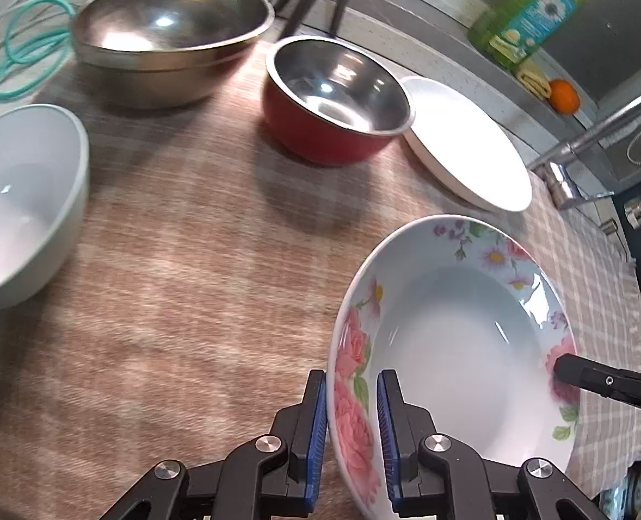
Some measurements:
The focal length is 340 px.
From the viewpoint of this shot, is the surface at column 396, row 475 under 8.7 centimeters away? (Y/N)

Y.

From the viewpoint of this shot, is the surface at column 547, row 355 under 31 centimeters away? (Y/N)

Y.

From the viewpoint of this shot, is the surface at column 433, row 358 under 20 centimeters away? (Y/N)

Y.

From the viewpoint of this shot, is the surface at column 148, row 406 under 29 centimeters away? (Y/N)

Y.

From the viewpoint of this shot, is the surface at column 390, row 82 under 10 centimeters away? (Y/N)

N.

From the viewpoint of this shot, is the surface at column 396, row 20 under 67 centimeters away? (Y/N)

Y.

